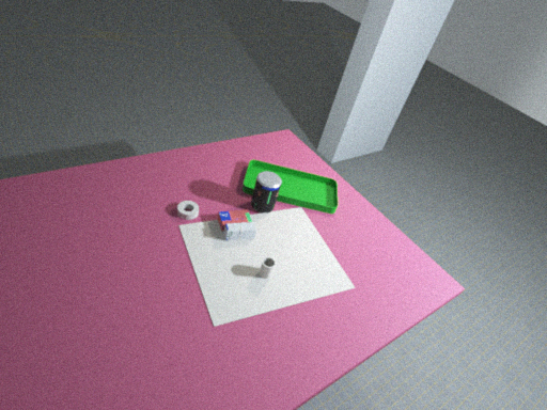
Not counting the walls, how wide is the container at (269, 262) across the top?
30 mm
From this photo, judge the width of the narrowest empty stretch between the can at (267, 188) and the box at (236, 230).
81 mm
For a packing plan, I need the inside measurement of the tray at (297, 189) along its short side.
155 mm
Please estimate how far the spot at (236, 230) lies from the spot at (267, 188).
153 mm
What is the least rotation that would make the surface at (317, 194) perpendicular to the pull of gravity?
0°
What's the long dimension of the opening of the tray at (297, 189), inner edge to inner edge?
307 mm
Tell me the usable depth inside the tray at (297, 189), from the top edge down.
25 mm
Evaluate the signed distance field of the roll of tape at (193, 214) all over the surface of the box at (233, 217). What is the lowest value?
56 mm
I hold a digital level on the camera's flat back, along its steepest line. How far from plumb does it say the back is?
40°
